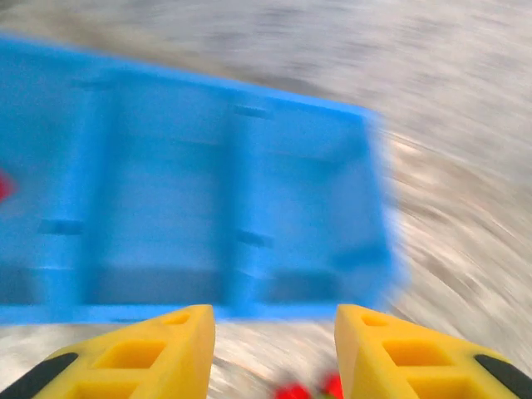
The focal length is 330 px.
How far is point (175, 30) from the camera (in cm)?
46.3
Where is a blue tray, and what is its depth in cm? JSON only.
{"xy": [174, 189], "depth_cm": 39.4}
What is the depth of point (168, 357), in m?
0.062
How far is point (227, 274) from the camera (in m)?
0.350
